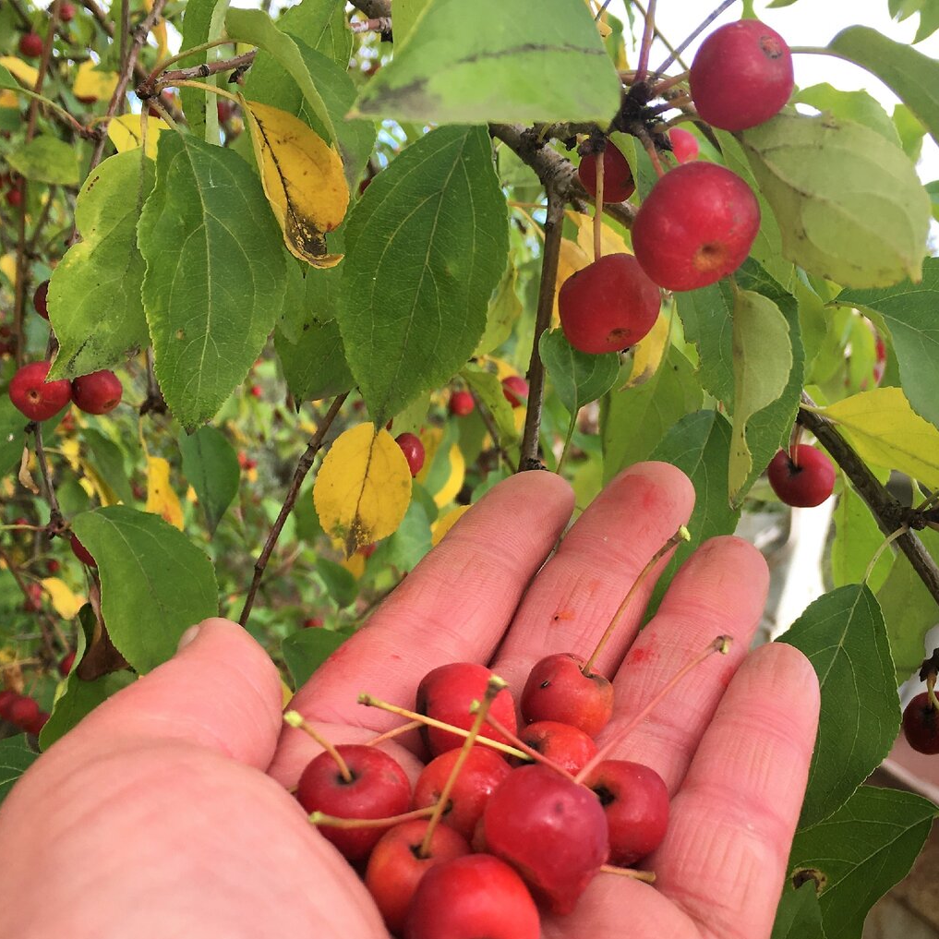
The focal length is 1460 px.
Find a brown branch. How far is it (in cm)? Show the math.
Pixel: (539, 331)
Edge pixels: (526, 467), (555, 190)
Size in pixels = sqrt((555 - 526)**2 + (467 - 190)**2) = 279 px
Real size ~ 6.7 cm
Depth = focal length * real size / size in pixels = 1460 * 6.7 / 279 = 35.1 cm
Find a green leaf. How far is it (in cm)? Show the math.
Pixel: (420, 266)
Edge pixels: (380, 422), (460, 126)
Size in pixels = sqrt((460 - 380)**2 + (422 - 126)**2) = 307 px
Real size ~ 6.7 cm
Depth = focal length * real size / size in pixels = 1460 * 6.7 / 307 = 31.9 cm
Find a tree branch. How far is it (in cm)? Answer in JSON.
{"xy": [891, 522], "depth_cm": 36.4}
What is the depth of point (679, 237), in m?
0.27
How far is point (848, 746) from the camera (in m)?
0.34
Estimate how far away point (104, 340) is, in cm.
31.5
